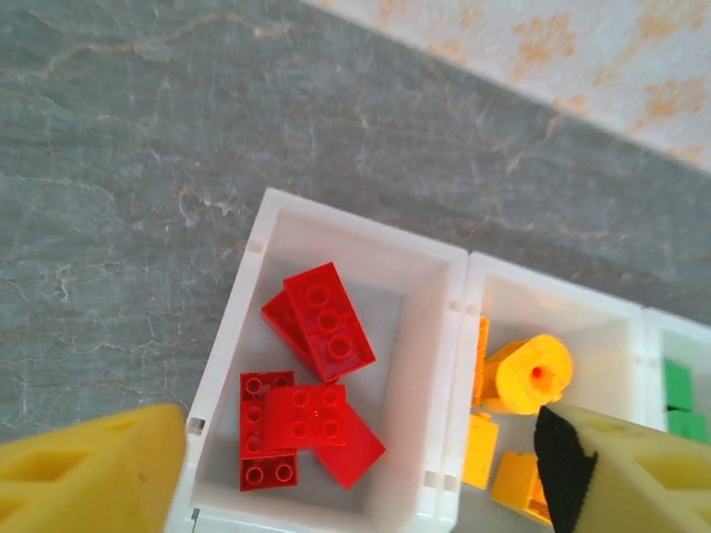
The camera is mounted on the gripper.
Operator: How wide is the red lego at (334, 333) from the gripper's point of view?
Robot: 3.2 centimeters
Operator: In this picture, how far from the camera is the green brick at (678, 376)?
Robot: 31.1 centimeters
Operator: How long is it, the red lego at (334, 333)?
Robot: 6.2 centimeters
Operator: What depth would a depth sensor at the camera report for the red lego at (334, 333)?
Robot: 24.8 centimeters
